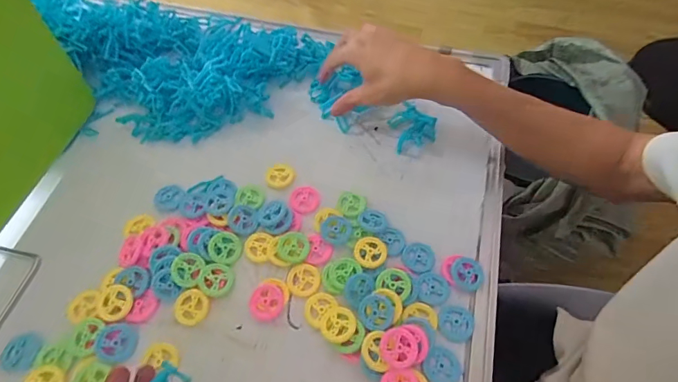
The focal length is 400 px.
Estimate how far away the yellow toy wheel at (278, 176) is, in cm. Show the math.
Opposite edges: (265, 176), (295, 176)
True size ≈ 3.2 cm
Size in the image = 295 − 265 = 30 px
Depth = focal length × true size / size in the image = 400 × 3.2 / 30 = 42.7 cm
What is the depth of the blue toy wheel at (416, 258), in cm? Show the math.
Opposite edges: (401, 258), (435, 258)
True size ≈ 3.2 cm
Size in the image = 435 − 401 = 34 px
Depth = focal length × true size / size in the image = 400 × 3.2 / 34 = 37.6 cm
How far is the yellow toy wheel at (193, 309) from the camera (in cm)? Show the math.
Opposite edges: (192, 288), (192, 326)
True size ≈ 3.2 cm
Size in the image = 326 − 288 = 38 px
Depth = focal length × true size / size in the image = 400 × 3.2 / 38 = 33.7 cm
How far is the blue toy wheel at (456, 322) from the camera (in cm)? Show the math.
Opposite edges: (456, 305), (456, 343)
True size ≈ 3.1 cm
Size in the image = 343 − 305 = 38 px
Depth = focal length × true size / size in the image = 400 × 3.1 / 38 = 32.6 cm
